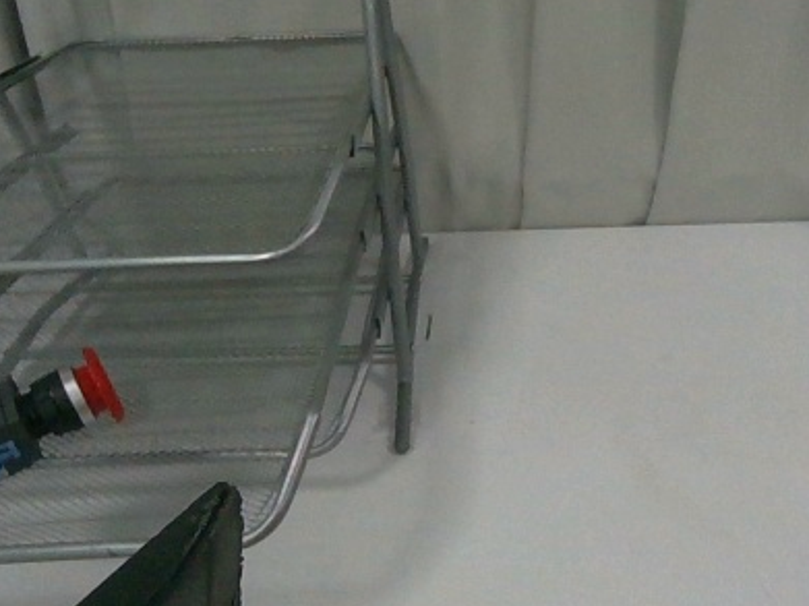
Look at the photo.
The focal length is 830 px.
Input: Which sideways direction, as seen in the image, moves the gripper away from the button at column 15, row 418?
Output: right
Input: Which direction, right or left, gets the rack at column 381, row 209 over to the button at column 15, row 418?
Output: left
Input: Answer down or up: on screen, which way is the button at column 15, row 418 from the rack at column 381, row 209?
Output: down
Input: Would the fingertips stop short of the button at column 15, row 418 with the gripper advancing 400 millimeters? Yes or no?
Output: No
